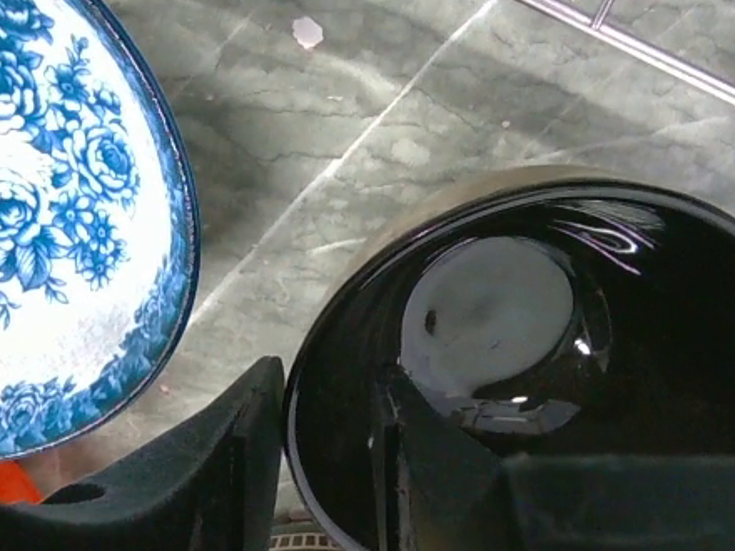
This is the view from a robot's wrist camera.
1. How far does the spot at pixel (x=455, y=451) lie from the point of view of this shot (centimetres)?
9.0 cm
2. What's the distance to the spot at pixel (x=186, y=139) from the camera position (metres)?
0.169 m
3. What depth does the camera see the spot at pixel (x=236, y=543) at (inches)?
3.4 in
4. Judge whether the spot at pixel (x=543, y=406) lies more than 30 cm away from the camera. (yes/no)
no
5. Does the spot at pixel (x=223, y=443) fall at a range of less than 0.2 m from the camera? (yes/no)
yes
